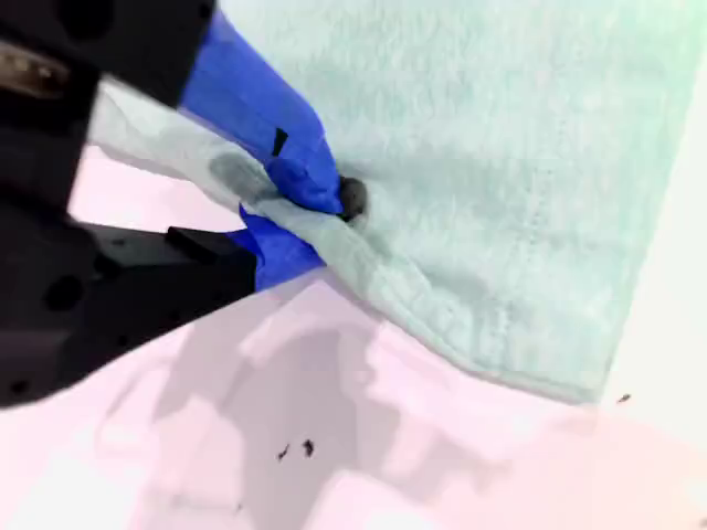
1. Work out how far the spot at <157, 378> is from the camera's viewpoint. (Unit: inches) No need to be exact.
6
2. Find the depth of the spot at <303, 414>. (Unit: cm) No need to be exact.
11
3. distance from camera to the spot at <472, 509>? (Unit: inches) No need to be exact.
4
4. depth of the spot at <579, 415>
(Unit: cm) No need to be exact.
9
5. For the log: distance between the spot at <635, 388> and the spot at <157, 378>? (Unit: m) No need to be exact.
0.14
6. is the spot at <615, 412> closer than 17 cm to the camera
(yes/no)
yes
